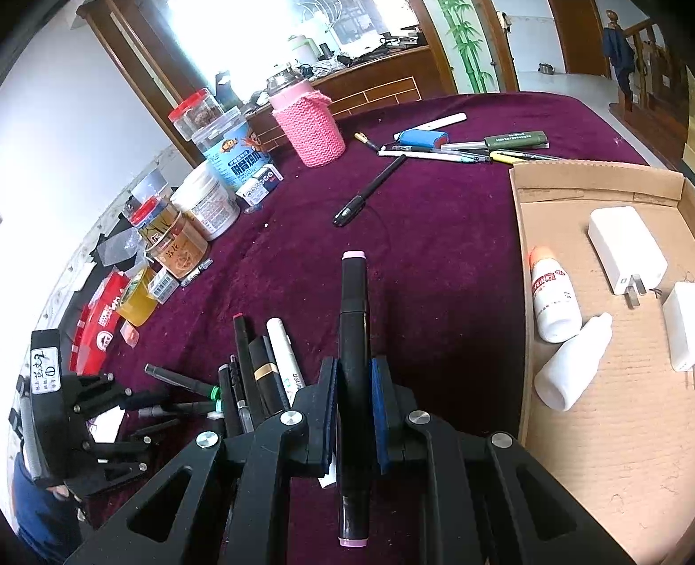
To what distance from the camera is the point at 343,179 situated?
360 millimetres

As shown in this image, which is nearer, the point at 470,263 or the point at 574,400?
the point at 574,400

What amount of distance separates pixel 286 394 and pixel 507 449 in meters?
0.149

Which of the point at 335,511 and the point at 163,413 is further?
the point at 163,413

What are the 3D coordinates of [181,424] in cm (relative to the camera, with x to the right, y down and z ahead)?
(-16.5, 13.8, 20.8)

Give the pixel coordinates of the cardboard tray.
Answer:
(615, 419)

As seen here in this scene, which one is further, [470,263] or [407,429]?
[470,263]

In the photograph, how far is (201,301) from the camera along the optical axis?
0.324 meters

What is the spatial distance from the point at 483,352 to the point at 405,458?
0.354 ft

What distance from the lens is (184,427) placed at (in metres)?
0.204

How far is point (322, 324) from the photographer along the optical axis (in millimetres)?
217

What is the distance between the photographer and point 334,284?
24.0cm

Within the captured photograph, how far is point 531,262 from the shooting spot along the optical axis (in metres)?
0.149

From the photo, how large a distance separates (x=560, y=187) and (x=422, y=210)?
138 millimetres

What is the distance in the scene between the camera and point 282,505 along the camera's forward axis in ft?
0.160

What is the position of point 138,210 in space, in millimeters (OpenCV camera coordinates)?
(-314, -114, 314)

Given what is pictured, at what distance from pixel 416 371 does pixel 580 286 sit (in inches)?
5.04

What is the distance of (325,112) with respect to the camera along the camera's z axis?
368 mm

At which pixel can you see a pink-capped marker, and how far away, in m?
(353, 333), 0.123 m
